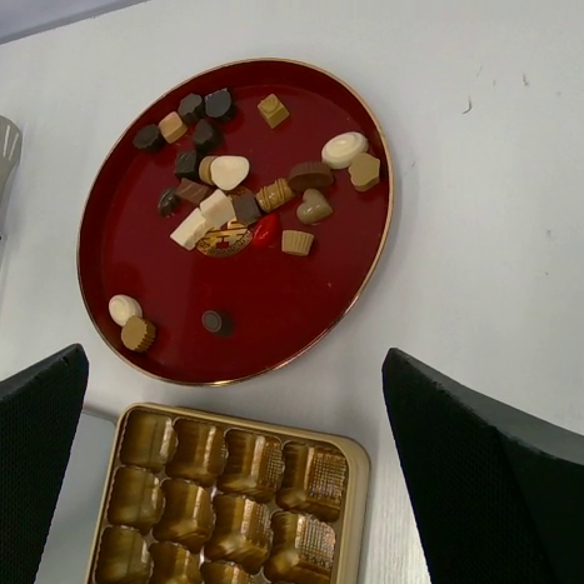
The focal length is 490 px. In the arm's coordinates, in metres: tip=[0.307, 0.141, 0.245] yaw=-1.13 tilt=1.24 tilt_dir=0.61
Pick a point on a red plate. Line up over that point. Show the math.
Red plate: pixel (283, 299)
Spot straight below the gripper: (379, 419)
Error right in the image ≈ -0.068 m
Error up in the image ≈ 0.097 m
Image right, in the arm's axes = (cos(yaw), sin(yaw)) = (cos(-1.13), sin(-1.13)) = (0.427, -0.904)
Image up, in the arm's axes = (-sin(yaw), cos(yaw)) = (0.904, 0.427)
Move = error right · image right + error up · image up = -0.068 · (0.427, -0.904) + 0.097 · (0.904, 0.427) = (0.059, 0.103) m
Target = tip + move = (0.307, 0.141) + (0.059, 0.103) = (0.366, 0.244) m
Length of the move = √(0.059² + 0.103²) = 0.119 m
Lined up to begin with (within 0.02 m)? 0.119 ≥ 0.02, so no
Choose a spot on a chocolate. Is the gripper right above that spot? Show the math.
Chocolate: pixel (219, 103)
Spot straight below the gripper: (379, 419)
Error right in the image ≈ -0.121 m
Error up in the image ≈ 0.295 m
Image right, in the arm's axes = (cos(yaw), sin(yaw)) = (cos(-1.13), sin(-1.13)) = (0.427, -0.904)
Image up, in the arm's axes = (-sin(yaw), cos(yaw)) = (0.904, 0.427)
Move = error right · image right + error up · image up = -0.121 · (0.427, -0.904) + 0.295 · (0.904, 0.427) = (0.215, 0.235) m
Target = tip + move = (0.307, 0.141) + (0.215, 0.235) = (0.522, 0.376) m
Length of the move = √(0.215² + 0.235²) = 0.319 m
Lined up (within 0.02 m)? 0.319 ≥ 0.02, so no
